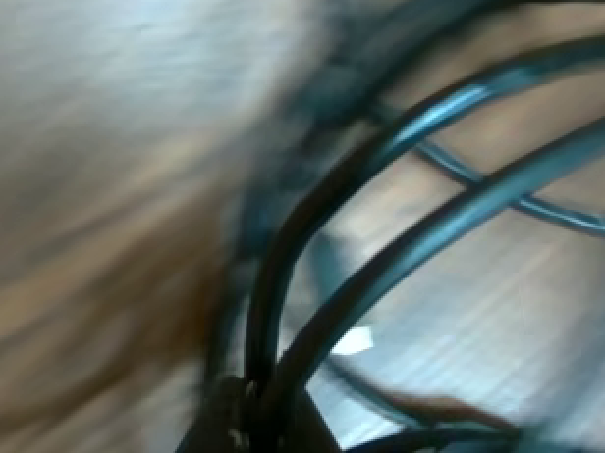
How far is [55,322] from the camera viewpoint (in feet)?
0.51

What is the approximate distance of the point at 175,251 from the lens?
6.26 inches

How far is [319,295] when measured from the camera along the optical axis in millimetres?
170

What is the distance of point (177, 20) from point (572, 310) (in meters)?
0.14

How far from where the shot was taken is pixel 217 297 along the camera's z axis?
6.42 inches

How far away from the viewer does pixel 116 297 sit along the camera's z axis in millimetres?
157

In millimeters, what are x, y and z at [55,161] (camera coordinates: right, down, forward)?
(-59, -15, 149)

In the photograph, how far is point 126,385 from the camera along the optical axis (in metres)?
0.16

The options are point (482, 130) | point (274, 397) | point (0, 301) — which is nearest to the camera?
point (274, 397)

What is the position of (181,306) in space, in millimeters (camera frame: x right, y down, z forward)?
(-31, 20, 161)

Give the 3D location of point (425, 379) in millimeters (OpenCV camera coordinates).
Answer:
(34, 42, 181)

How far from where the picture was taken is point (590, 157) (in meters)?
0.18

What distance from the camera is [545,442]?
19.3 cm

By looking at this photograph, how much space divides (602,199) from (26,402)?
0.17m

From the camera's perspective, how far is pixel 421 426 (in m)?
0.18

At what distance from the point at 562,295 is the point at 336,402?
0.237 feet

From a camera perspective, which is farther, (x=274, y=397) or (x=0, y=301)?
(x=0, y=301)

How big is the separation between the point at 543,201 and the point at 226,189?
0.294 feet

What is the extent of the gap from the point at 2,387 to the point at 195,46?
3.75 inches

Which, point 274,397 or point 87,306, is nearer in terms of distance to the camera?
point 274,397

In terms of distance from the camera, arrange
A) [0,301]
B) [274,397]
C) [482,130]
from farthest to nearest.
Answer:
[482,130] > [0,301] > [274,397]

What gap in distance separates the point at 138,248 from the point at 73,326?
0.081 feet

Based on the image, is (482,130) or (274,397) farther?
(482,130)
